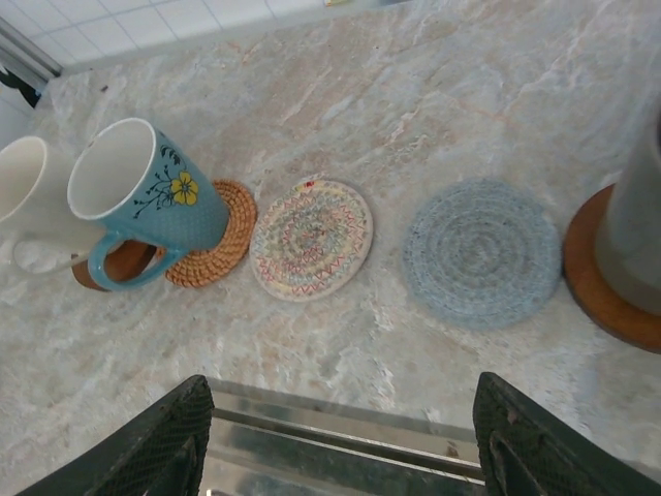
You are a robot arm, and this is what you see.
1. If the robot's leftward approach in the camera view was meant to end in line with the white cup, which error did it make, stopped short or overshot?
stopped short
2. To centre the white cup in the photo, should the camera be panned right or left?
left
